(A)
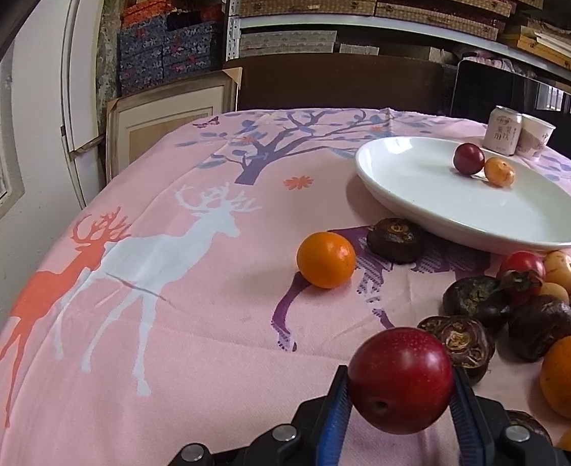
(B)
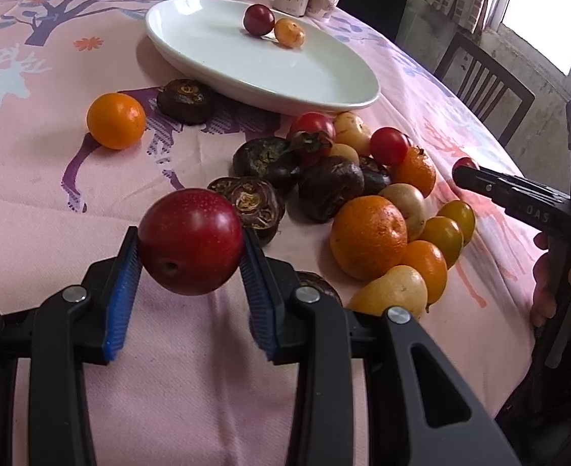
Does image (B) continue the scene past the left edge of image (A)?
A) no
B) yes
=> A
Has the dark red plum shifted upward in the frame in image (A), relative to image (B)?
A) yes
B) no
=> B
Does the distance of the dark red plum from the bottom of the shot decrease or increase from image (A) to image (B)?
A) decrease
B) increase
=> B
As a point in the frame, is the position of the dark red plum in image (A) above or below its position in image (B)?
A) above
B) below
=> B
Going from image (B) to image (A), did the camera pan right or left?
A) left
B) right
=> A
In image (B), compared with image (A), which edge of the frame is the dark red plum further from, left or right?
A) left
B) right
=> B
